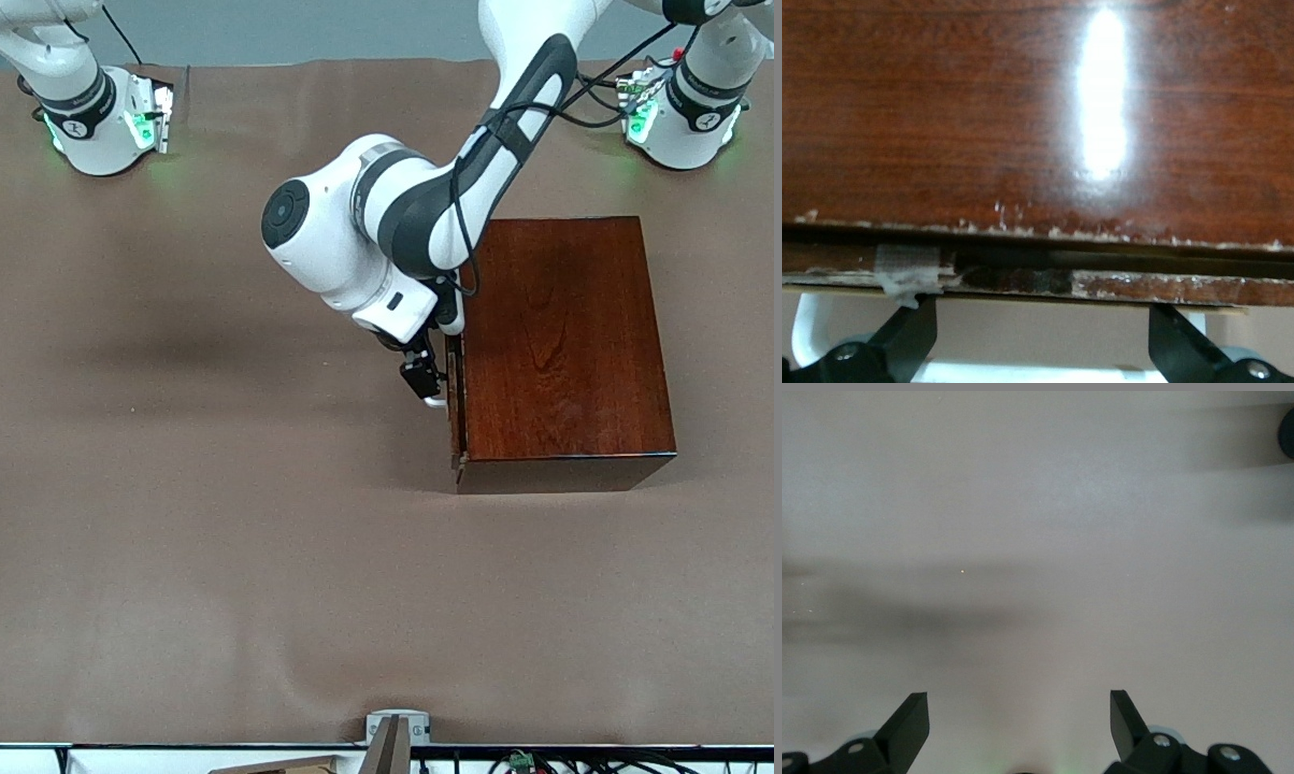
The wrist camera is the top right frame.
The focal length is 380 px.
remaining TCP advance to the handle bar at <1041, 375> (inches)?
Around 1.0 in.

